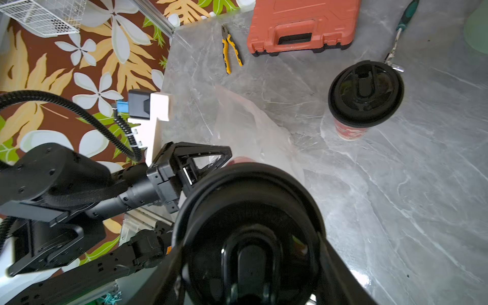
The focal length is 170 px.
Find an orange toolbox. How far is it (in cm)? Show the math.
Location: (292, 24)
Endpoints: (249, 28), (355, 28)
Span in the image = 355 - 249 = 106 px
Real span ~ 26.3 cm
Depth = focal length * real span / span in the image = 170 * 26.3 / 106 = 42.2 cm
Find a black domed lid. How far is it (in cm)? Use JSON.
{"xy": [366, 88], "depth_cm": 23.0}
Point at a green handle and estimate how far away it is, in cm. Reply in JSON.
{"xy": [404, 21], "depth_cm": 35.7}
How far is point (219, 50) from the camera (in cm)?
60.6
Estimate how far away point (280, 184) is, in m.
0.093
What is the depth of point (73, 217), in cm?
20.8
